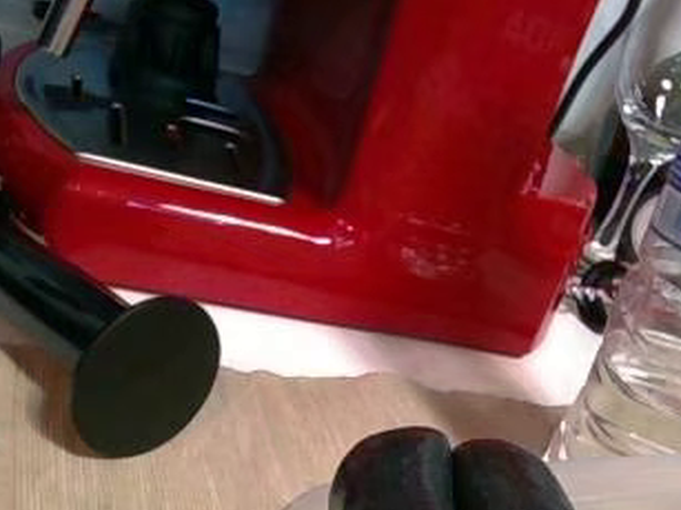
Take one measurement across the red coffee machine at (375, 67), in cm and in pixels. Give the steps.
Physical size ≈ 17.9 cm
Edges: (52, 10), (554, 99)
Size in the image = √((554 - 52)² + (99 - 10)²) = 510 px
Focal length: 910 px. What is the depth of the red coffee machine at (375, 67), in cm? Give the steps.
Distance = focal length · physical size / size in the image = 910 · 17.9 / 510 = 31.9 cm
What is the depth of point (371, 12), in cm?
33.0
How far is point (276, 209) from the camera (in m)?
0.34
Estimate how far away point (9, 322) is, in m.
0.27
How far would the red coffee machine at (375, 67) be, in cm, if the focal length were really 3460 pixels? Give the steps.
Distance = focal length · physical size / size in the image = 3460 · 17.9 / 510 = 121.4 cm
